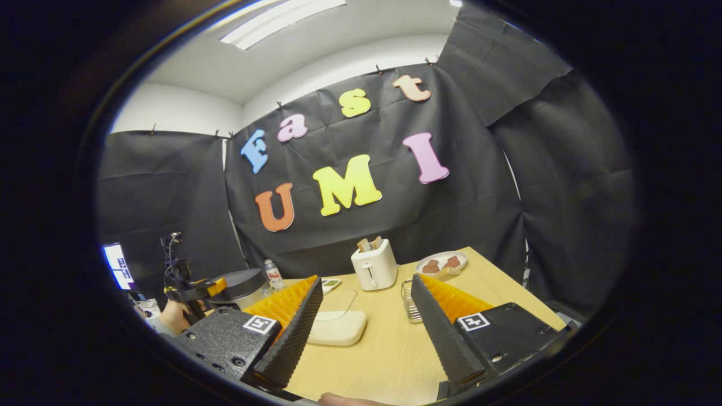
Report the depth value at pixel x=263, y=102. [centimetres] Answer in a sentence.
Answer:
Looking through the camera, pixel x=263, y=102 is about 128.2 centimetres away.
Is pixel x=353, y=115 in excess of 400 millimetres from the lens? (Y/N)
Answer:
Y.
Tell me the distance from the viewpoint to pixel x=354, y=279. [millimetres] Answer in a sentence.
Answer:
Along the camera's viewing axis, pixel x=354, y=279 is 769 millimetres out.
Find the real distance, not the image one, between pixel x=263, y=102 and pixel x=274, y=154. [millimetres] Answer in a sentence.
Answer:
The real-world distance between pixel x=263, y=102 and pixel x=274, y=154 is approximately 784 millimetres.
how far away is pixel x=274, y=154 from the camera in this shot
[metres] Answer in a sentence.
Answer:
Pixel x=274, y=154 lies at roughly 1.137 metres from the camera.
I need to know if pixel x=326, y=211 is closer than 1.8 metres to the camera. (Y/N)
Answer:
Y.
